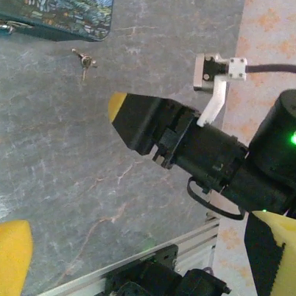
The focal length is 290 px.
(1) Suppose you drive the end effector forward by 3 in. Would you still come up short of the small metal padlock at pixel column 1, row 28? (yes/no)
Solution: yes
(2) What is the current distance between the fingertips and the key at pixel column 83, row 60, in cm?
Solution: Approximately 29.1 cm.
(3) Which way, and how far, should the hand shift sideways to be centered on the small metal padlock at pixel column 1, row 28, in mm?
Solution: 115 mm left.
